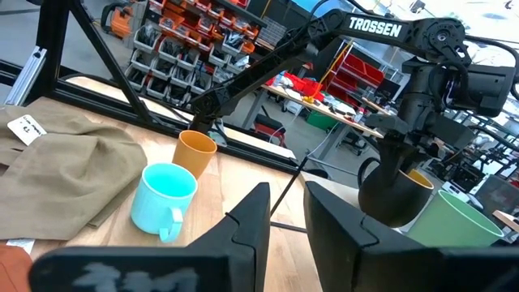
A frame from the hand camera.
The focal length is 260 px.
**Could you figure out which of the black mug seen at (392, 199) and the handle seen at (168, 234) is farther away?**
the black mug

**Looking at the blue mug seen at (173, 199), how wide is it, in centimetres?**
7.7 cm

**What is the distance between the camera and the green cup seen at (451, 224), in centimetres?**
33.4 cm

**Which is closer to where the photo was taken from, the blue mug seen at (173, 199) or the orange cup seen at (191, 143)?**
the blue mug

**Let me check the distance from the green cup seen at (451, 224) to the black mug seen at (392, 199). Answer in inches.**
4.3 in

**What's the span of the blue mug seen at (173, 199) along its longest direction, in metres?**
0.113 m

